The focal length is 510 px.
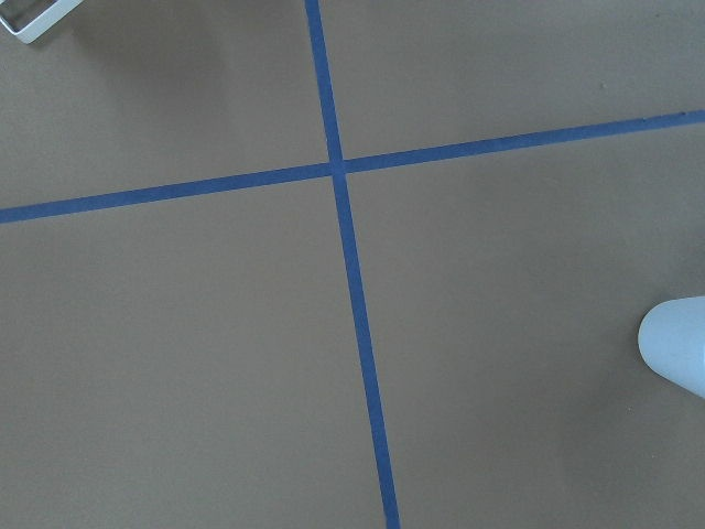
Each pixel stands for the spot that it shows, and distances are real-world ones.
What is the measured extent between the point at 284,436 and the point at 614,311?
256 millimetres

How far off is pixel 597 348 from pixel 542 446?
82 mm

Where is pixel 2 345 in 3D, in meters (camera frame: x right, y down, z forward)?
(-0.243, 0.054, 0.354)

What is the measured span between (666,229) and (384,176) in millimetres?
214

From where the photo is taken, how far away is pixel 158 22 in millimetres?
365

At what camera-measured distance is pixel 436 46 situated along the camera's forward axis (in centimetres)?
37.5

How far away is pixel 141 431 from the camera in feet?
1.173

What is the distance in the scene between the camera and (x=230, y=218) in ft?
1.195

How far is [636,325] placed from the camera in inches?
14.88

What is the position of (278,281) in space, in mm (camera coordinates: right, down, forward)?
(-53, 10, 365)

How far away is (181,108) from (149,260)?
0.110 metres

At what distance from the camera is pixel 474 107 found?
1.232 ft

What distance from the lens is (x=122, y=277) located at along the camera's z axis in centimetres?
35.9

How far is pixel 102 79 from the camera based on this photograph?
1.187ft

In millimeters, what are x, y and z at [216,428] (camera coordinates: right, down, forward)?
(-96, 113, 360)

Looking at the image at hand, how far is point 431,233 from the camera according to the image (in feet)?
1.219

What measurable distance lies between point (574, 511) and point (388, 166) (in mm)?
285

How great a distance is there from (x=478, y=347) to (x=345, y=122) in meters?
0.189
